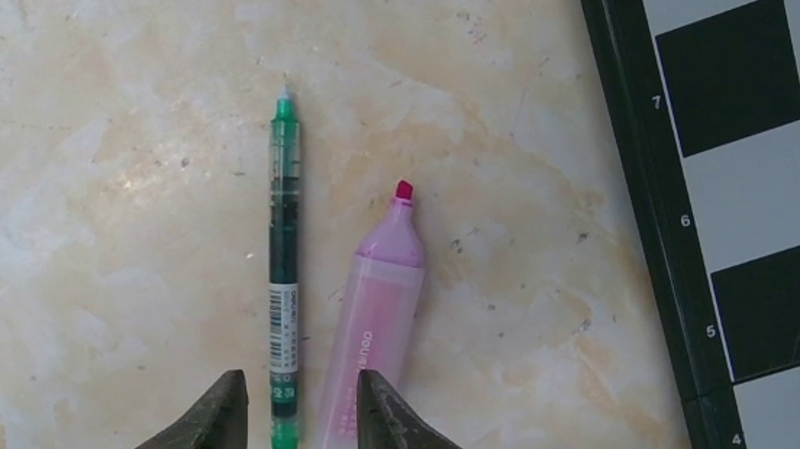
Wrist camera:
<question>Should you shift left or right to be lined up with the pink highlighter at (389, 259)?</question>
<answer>right</answer>
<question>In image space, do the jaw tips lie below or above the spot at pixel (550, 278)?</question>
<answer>below</answer>
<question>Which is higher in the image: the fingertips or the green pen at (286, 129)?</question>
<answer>the green pen at (286, 129)</answer>
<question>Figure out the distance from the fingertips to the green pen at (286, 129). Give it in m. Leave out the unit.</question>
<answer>0.086</answer>
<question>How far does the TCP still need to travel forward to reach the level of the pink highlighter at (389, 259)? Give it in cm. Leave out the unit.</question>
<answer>5.4</answer>
